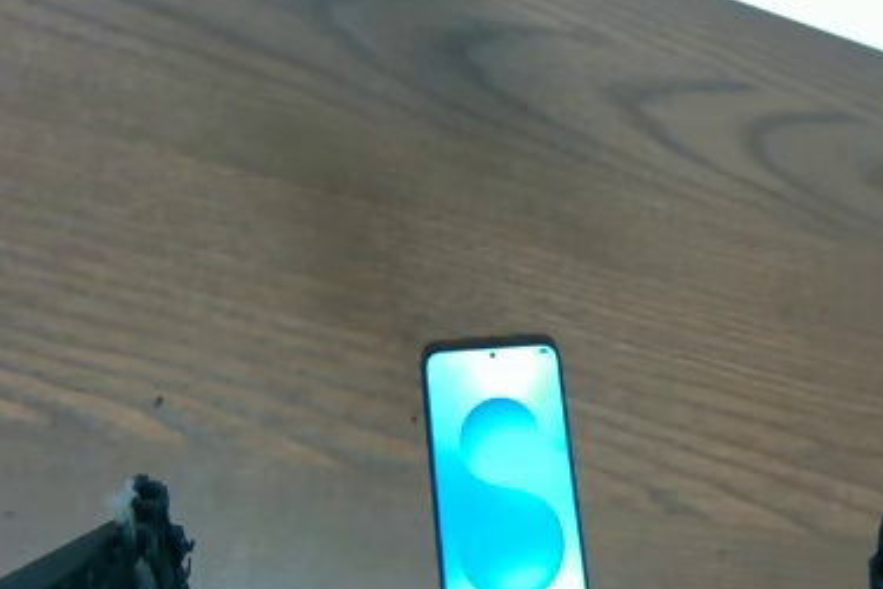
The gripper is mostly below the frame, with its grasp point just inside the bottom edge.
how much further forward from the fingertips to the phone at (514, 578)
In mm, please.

210 mm.

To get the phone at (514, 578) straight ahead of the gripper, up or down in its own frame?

Down.

